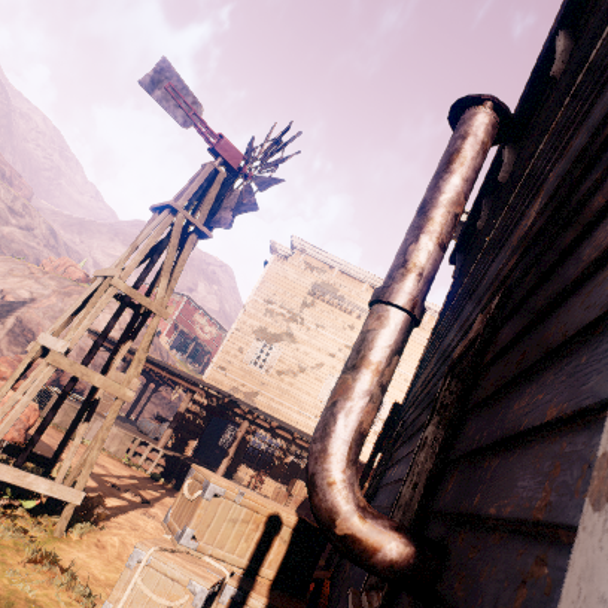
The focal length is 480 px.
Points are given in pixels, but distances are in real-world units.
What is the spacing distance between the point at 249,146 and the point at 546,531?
1062 centimetres

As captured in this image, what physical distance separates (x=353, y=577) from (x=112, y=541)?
5.15m

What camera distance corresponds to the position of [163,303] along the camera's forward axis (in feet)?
27.3

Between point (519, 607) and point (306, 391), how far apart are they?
22419 mm

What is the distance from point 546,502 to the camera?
0.84 m

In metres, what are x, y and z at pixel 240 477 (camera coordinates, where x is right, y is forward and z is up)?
(-2.81, 21.45, -7.82)

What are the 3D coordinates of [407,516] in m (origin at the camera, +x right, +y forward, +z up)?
(0.60, 2.71, -1.22)

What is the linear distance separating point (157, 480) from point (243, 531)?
39.0ft

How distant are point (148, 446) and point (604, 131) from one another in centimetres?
1856

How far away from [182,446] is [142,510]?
34.8ft

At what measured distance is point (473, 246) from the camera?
7.51 meters

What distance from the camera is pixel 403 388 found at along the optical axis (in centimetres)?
2333

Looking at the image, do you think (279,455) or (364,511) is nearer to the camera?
(364,511)

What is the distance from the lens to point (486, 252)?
450 centimetres

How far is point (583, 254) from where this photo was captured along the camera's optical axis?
4.22 ft

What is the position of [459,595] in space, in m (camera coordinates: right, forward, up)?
(0.36, 1.09, -0.68)

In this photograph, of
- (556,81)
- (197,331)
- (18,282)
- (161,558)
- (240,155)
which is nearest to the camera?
(556,81)

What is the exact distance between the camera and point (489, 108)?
81.0 inches

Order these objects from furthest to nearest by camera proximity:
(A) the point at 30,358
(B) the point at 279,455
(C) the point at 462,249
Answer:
1. (B) the point at 279,455
2. (C) the point at 462,249
3. (A) the point at 30,358

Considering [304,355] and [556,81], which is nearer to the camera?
[556,81]

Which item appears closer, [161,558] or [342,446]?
[342,446]

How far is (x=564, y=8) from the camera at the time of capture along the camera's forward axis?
4.52 m

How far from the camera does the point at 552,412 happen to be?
39.1 inches
